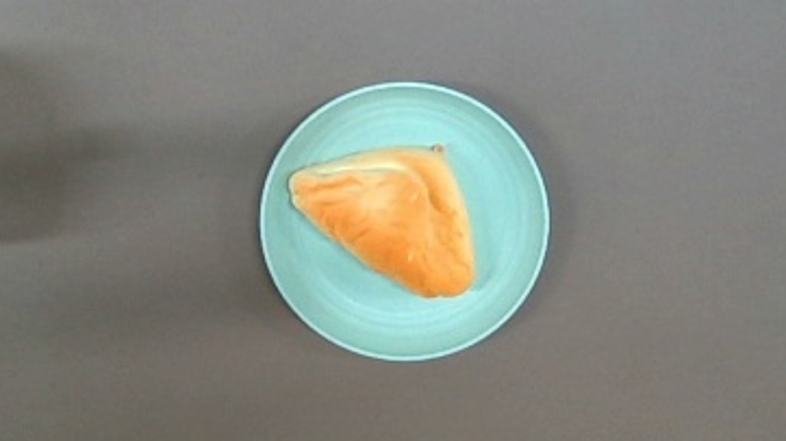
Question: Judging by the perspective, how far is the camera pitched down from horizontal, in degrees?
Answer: 75 degrees

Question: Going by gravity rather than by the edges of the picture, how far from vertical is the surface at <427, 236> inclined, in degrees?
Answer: 65 degrees

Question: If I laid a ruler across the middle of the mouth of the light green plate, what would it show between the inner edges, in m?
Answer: 0.184 m

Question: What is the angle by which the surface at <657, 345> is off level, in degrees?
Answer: 0 degrees

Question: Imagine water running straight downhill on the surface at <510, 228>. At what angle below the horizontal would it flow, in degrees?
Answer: 10 degrees

